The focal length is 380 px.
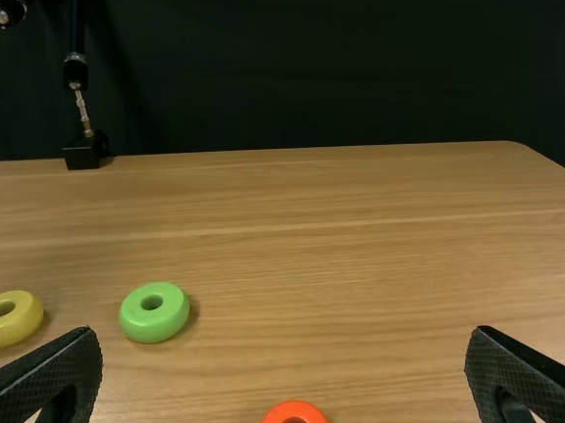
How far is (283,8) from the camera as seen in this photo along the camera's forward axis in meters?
0.60

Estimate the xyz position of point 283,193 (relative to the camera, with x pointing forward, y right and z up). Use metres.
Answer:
(0.489, 0.002, 0.023)

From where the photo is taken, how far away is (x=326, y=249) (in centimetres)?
38.7

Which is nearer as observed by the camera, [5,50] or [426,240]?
[426,240]

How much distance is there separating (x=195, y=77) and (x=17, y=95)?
0.31 m

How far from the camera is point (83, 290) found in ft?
1.11

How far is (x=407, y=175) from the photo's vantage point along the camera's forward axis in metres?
0.53

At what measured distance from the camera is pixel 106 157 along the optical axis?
1.986ft

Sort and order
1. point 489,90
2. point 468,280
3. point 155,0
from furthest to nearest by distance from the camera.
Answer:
point 489,90, point 155,0, point 468,280

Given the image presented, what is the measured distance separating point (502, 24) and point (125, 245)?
26.29 inches

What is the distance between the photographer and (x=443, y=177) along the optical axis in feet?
1.73

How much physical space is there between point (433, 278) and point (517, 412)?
0.923ft

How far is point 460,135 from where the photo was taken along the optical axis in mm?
712

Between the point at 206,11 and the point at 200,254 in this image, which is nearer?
the point at 200,254

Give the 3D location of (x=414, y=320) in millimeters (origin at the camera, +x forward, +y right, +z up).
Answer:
(304, 105, -87)

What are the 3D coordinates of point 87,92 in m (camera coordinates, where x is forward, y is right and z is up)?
(0.661, -0.342, 0.210)

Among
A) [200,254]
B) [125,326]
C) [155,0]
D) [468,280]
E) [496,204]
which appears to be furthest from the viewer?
[155,0]

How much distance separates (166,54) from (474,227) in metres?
0.54

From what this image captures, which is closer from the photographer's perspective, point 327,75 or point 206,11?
point 206,11

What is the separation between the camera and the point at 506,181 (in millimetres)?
515

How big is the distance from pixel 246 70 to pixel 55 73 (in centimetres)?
32.2

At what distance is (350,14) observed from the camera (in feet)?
2.00

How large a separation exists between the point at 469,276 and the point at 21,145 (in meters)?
0.76
